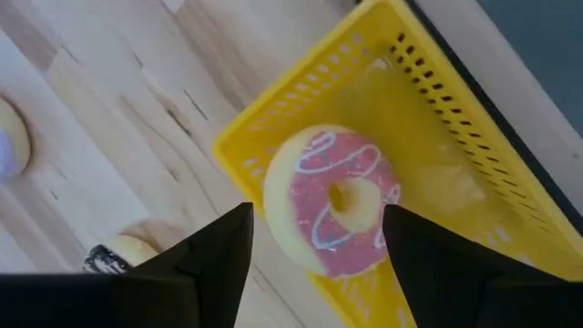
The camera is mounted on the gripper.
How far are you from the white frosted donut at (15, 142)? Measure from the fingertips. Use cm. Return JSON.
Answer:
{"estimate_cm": 29.7}
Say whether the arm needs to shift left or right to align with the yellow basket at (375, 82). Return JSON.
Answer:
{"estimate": "right"}
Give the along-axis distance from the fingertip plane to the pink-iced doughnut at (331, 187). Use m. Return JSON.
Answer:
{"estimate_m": 0.037}
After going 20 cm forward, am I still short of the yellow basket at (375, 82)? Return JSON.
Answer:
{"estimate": false}
